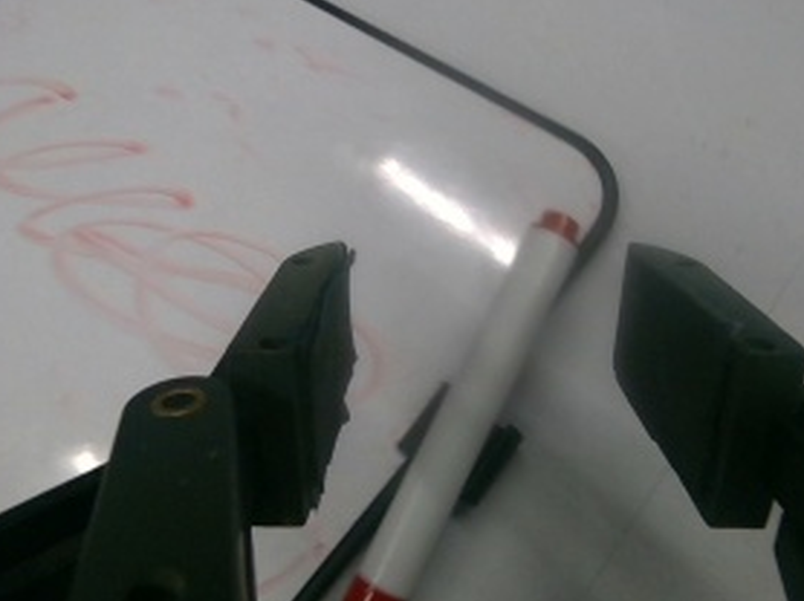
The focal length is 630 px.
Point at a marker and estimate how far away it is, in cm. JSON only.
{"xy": [490, 388], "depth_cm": 12.3}
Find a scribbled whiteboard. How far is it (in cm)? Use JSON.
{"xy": [88, 117], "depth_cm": 17.0}
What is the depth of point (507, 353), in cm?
12.7
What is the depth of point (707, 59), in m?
0.16
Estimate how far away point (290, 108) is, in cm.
16.3
